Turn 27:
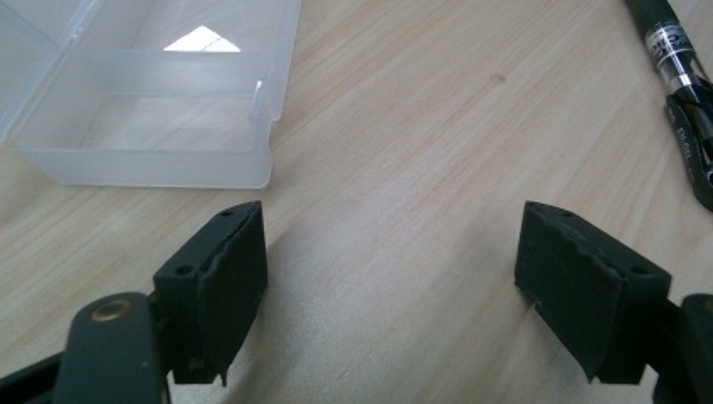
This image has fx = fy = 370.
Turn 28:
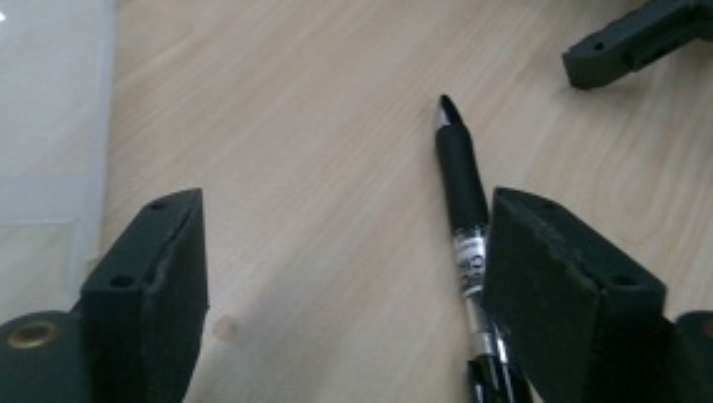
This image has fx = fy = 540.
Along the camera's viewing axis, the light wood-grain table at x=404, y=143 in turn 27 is 12.8 cm out.
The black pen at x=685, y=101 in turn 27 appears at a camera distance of 12.9 cm.
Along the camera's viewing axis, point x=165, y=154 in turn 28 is 15.7 cm out.
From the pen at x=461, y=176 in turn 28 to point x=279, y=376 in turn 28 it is 7.9 cm.
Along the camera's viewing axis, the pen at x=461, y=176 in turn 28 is 16.6 cm out.
